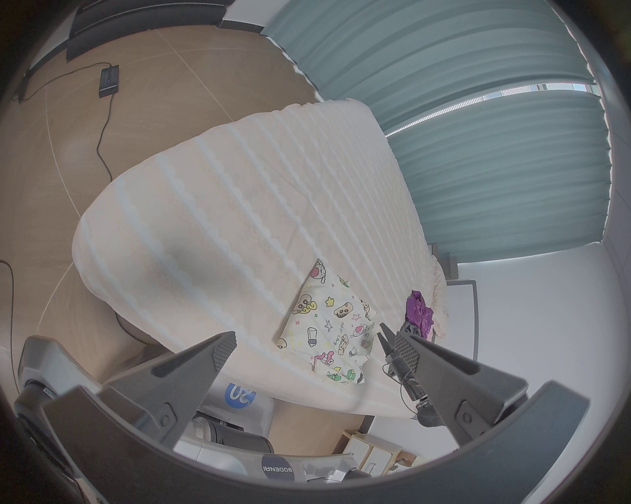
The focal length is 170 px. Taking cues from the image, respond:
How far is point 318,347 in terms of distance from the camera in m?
0.293

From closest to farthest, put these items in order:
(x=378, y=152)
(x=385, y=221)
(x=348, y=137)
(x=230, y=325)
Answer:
(x=230, y=325) < (x=348, y=137) < (x=385, y=221) < (x=378, y=152)

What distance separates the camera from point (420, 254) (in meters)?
1.167

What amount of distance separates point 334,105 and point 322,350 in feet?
2.929

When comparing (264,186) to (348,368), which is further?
(348,368)

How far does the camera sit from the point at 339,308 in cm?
35.7

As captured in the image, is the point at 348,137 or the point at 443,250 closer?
the point at 348,137

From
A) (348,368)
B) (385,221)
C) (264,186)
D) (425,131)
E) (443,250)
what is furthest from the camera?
(443,250)

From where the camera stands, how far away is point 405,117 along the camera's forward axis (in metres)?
1.068

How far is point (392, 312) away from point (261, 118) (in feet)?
2.667

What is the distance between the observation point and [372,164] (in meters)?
0.731

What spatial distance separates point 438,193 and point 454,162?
1.137ft

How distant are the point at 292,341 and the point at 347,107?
39.21 inches

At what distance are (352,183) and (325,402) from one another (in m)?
0.669

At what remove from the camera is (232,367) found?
222 mm

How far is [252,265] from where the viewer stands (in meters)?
0.276

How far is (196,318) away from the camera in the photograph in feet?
0.659

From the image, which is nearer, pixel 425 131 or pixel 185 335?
pixel 185 335

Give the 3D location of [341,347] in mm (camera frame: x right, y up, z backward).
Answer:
(60, -215, -349)

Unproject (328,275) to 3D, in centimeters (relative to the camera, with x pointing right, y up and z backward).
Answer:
(3.0, -5.1, -35.9)

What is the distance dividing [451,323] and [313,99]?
2.514 meters

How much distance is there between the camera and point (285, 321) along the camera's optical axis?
30.3 cm

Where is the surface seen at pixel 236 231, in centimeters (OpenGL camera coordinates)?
(-12.8, 3.3, -26.3)
